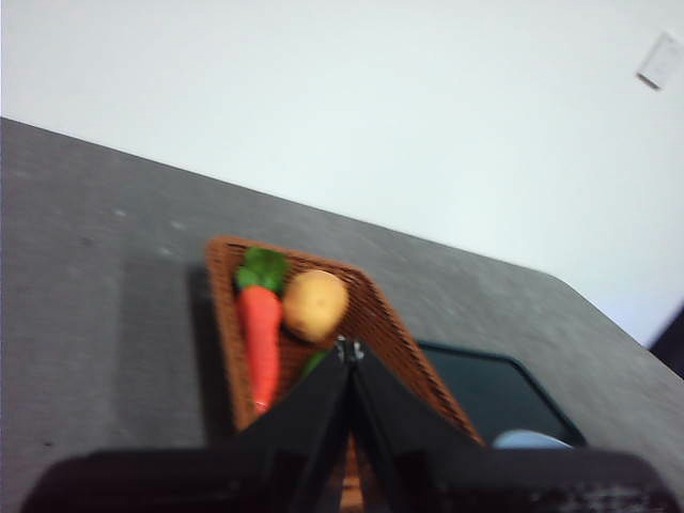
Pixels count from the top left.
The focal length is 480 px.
Checking: how far is the spot at pixel (122, 416) from my camera right now? Measure in metres. Answer in JSON.
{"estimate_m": 0.334}
Could you tell me how far apart the spot at pixel (61, 424) and the spot at pixel (371, 33) really are? Measure in metres. Answer in JSON.
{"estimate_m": 0.663}
Give the depth of the spot at pixel (61, 424) relative to the camera. Measure in metres. Answer in JSON.
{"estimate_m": 0.309}
Can you tell how far the spot at pixel (371, 33) is from the camera? Measure in metres. Answer in JSON.
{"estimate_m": 0.747}
Compute the depth of the spot at pixel (450, 270) in camera coordinates. Measure in metres. Answer in JSON.
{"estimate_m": 0.919}
What's the camera's distance to the spot at pixel (447, 319)? Measure in metres. Answer in JSON.
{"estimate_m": 0.724}
What's the distance to the spot at pixel (46, 133) from the camera position? Measure in metres. Answer in JSON.
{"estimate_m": 0.660}
